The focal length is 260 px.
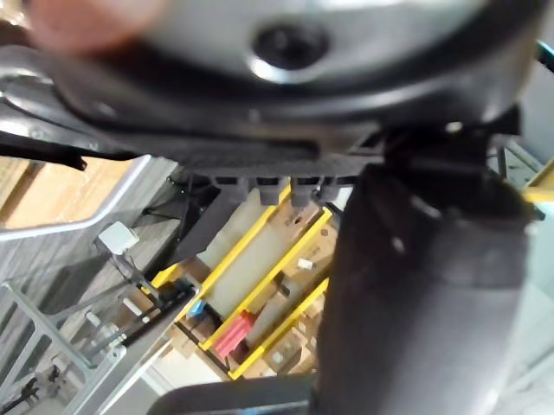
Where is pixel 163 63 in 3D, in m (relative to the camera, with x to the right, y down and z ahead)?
(-0.021, -0.026, 0.042)

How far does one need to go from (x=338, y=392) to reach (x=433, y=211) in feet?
0.183

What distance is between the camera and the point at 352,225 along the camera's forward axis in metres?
0.059

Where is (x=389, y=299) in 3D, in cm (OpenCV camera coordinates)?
(1.9, 1.5, 4.9)

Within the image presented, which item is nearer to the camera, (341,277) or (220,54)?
(220,54)

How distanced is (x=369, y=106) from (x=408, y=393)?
5.6cm

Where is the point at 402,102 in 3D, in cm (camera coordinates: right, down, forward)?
(1.8, -1.9, 4.2)

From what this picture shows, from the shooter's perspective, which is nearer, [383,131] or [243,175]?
[383,131]

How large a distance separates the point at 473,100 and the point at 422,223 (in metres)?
0.021

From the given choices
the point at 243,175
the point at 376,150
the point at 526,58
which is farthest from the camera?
the point at 243,175

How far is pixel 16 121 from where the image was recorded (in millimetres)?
304

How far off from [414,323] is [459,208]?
2.1 cm

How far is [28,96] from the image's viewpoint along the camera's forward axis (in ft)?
0.956

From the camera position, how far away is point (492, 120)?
4.4 cm

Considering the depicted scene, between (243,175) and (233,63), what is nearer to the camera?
(233,63)

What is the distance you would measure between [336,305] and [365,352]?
1.2cm

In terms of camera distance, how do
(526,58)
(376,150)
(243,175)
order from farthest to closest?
(243,175), (376,150), (526,58)

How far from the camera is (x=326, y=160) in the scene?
0.066 metres

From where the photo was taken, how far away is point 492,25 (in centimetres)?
3.4

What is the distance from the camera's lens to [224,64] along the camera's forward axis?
0.041m

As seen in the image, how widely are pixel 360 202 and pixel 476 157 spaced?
22mm

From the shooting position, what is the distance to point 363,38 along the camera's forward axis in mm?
39

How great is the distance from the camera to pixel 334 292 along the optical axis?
0.210ft
